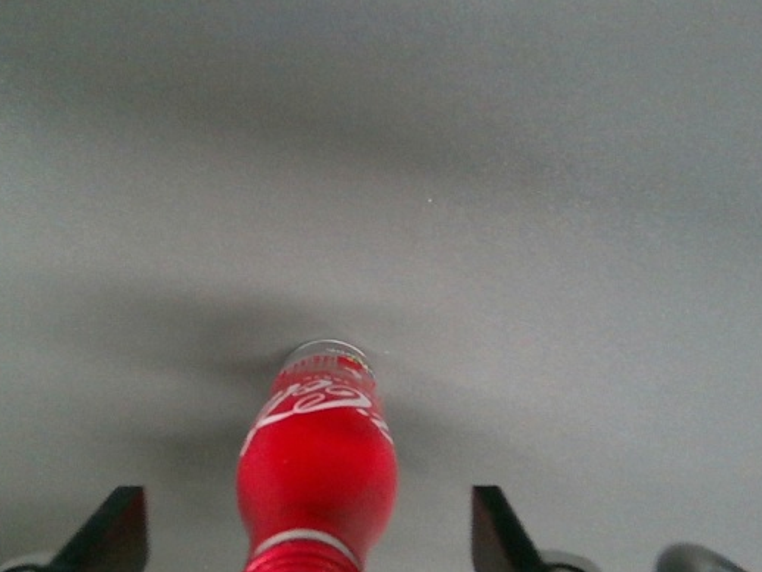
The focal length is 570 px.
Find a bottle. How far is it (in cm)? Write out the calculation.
Position in the image: (317, 472)
Edges: (239, 495), (393, 504)
Apparent size = sqrt((393 - 239)^2 + (504 - 495)^2) = 154 px
Physical size: about 4.1 cm
Depth = focal length * physical size / apparent size = 570 * 4.1 / 154 = 15.2 cm
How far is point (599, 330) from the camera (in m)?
0.282
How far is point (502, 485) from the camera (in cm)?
29.0
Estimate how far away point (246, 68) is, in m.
0.267
